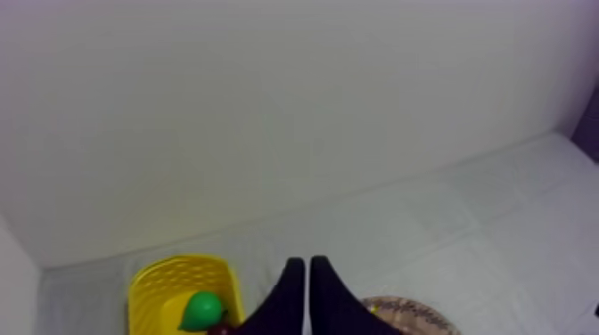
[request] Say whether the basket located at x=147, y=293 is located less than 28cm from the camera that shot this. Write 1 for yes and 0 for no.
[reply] 0
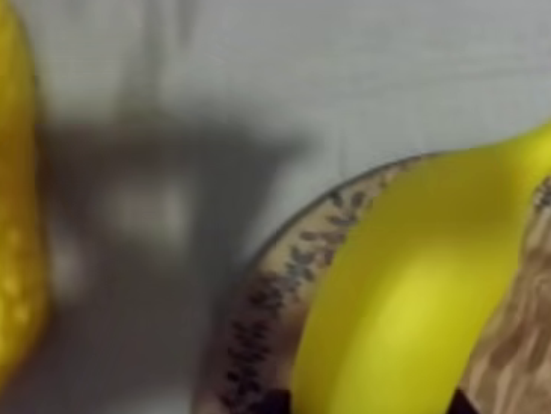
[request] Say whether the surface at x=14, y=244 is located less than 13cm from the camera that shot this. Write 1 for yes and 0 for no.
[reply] 0
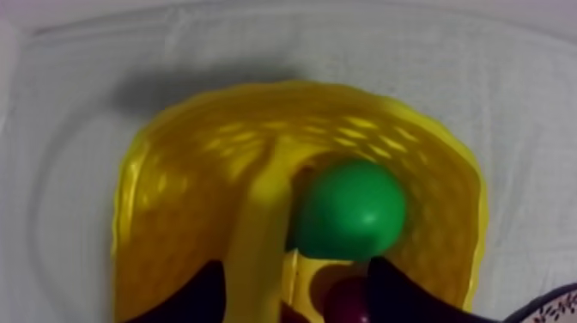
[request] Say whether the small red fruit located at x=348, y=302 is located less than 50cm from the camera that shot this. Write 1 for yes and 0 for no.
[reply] 1
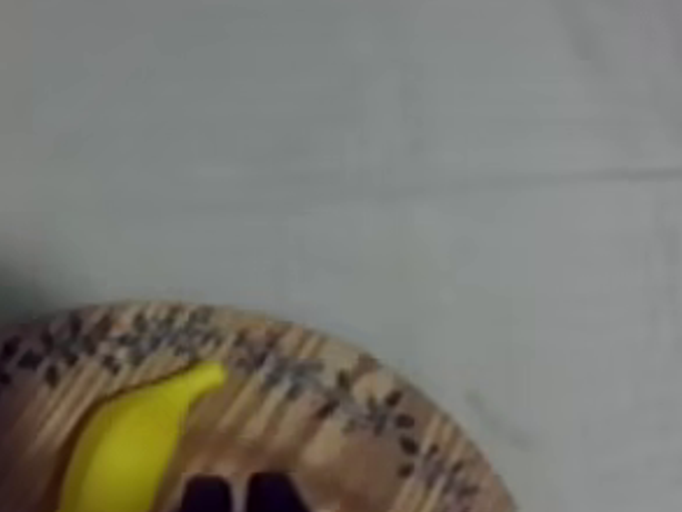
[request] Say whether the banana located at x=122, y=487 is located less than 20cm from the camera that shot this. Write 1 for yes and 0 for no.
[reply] 0
